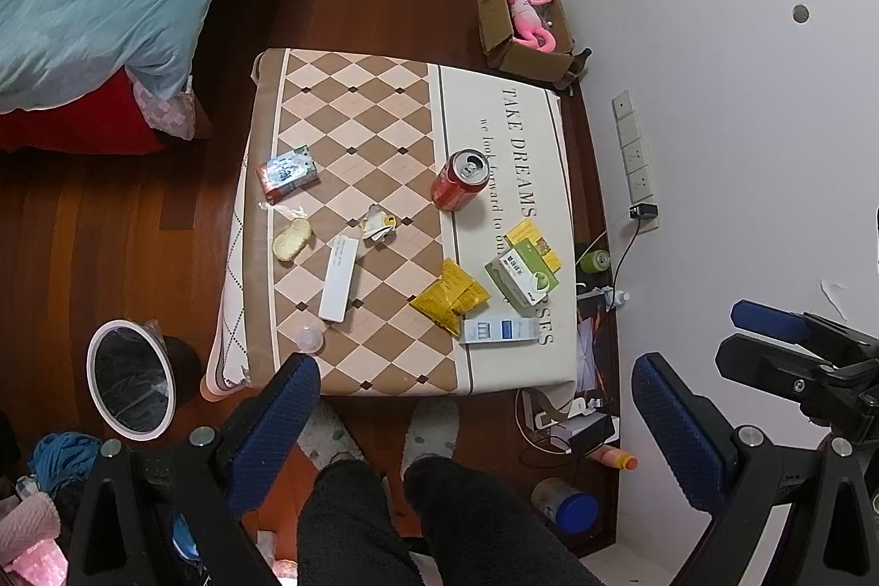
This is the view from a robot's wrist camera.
From the image, the width of the red can is estimated at 0.06 m.
The scene depth at the crumpled wrapper is 0.56 m.
The depth of the small drink carton is 0.50 m.
The Euclidean distance from the low table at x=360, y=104 to the green-white box at x=521, y=280 measures 0.40 m.
Of the blue-white box at x=502, y=330 and the pink toy, the one farther from the camera is the pink toy.
